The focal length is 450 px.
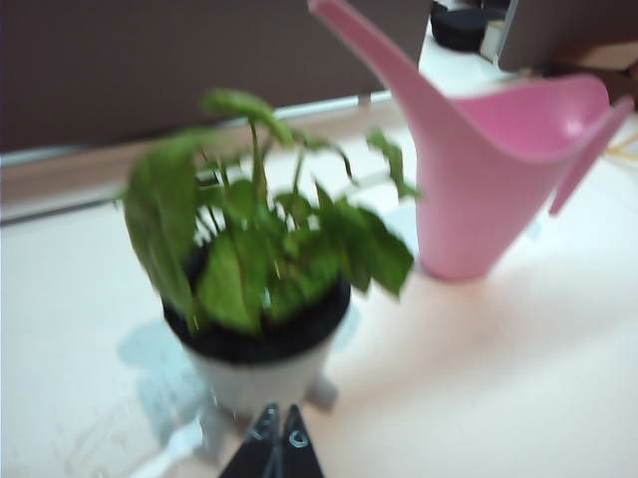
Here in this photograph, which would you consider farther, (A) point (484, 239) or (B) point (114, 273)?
(B) point (114, 273)

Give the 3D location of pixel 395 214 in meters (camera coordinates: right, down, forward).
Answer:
(0.091, -0.034, 0.604)

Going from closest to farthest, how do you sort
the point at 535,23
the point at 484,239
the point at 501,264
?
the point at 484,239 → the point at 501,264 → the point at 535,23

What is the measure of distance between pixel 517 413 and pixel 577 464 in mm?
57

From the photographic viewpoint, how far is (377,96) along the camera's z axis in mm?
862

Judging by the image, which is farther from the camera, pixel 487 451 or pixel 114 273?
pixel 114 273

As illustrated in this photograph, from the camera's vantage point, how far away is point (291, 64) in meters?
0.706

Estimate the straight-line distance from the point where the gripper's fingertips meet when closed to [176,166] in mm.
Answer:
116

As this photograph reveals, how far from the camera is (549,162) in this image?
14.83 inches

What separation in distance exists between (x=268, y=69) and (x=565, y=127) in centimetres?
43.1

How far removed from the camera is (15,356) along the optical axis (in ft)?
1.352

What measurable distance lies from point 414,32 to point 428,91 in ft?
1.629

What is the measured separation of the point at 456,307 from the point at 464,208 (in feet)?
0.398

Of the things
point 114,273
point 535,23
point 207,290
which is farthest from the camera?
point 535,23

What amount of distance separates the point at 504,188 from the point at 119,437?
1.257 feet

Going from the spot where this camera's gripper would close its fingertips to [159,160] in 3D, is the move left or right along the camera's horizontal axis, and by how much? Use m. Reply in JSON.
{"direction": "left", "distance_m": 0.064}

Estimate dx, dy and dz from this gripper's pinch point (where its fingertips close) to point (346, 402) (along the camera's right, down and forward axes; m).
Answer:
(0.026, 0.106, 0.306)

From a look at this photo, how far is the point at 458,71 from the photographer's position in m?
0.979

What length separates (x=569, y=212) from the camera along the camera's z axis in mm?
631

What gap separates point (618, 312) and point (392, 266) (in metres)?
0.379

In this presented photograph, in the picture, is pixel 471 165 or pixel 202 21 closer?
pixel 471 165

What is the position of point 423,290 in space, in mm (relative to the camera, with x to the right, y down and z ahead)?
(107, 56, 506)

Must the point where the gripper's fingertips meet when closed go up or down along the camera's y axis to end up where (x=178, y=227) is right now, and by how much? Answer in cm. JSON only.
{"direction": "up", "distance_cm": 4.3}

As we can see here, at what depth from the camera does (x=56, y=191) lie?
589 millimetres

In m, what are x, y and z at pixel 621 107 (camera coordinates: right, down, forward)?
(0.273, -0.124, 0.422)

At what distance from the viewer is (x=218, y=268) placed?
0.754 feet

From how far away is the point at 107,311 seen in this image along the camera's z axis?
45.7 cm
